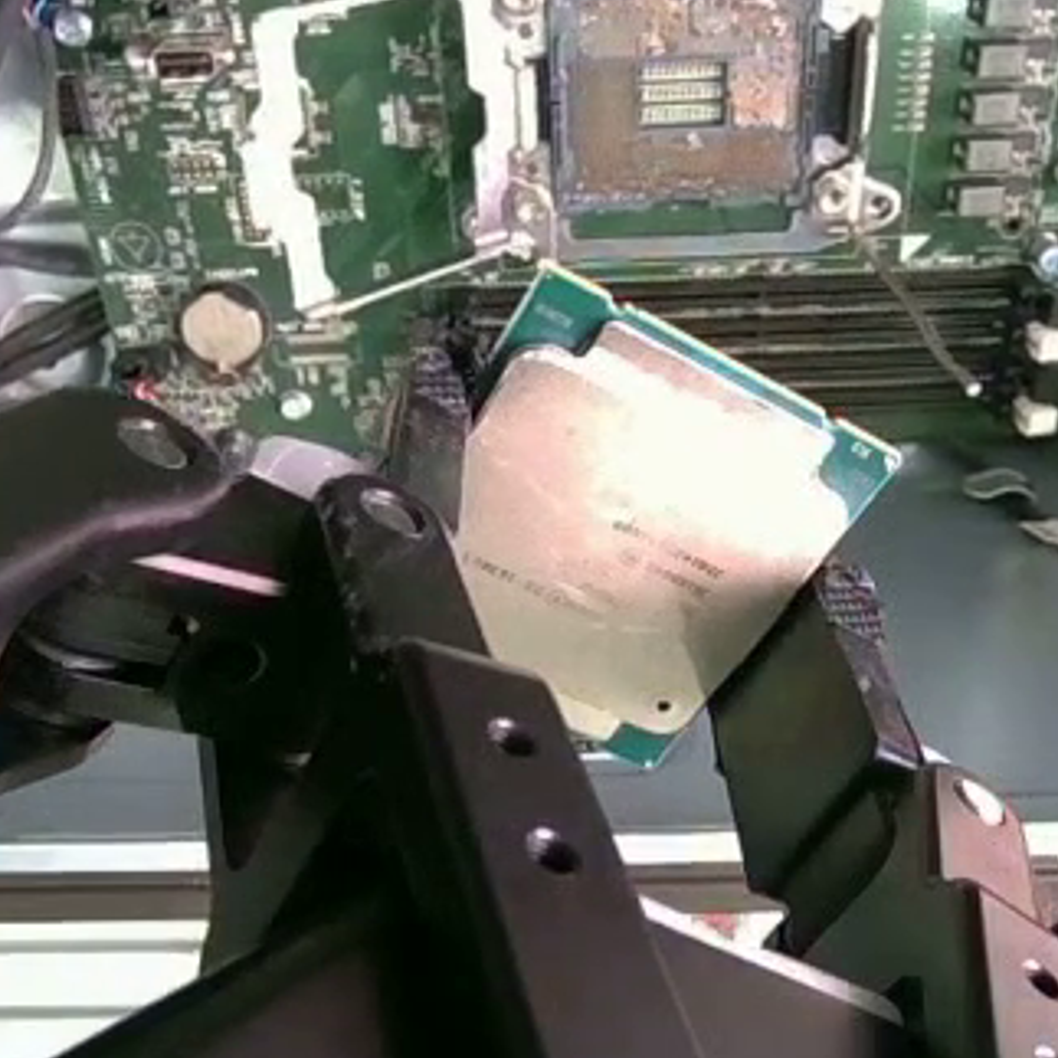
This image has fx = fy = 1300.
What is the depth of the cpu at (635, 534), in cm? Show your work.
Actual size ~ 4.2 cm
Endpoints: (465, 436), (777, 616)
Size in pixels = sqrt((777 - 465)**2 + (616 - 436)**2) = 360 px
Depth = focal length * actual size / size in pixels = 1300 * 4.2 / 360 = 15.2 cm
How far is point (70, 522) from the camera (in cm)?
9.3
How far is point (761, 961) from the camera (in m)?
0.092
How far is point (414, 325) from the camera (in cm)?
32.4
